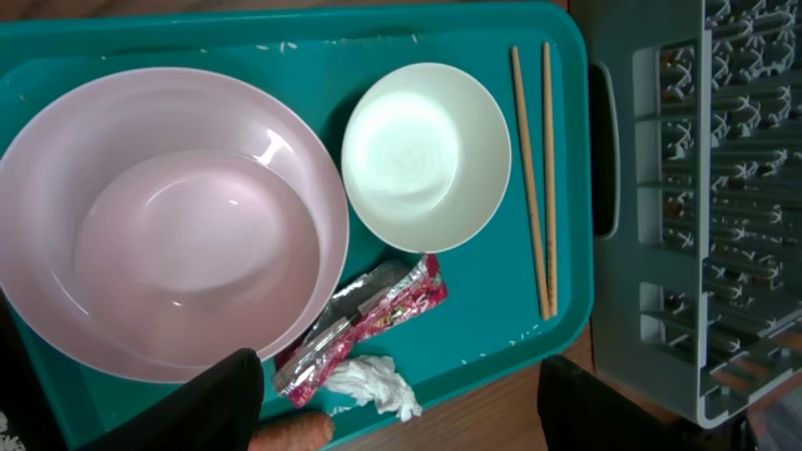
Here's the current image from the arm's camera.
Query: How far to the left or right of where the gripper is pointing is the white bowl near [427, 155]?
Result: Probably 1.9 centimetres to the right.
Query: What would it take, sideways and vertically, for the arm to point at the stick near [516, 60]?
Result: Shift it 8.9 centimetres to the right and 4.9 centimetres up.
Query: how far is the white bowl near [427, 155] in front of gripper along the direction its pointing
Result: I'd say 22.8 centimetres.
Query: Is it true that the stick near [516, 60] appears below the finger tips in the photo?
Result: No.
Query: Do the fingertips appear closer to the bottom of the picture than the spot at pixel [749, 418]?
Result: No.
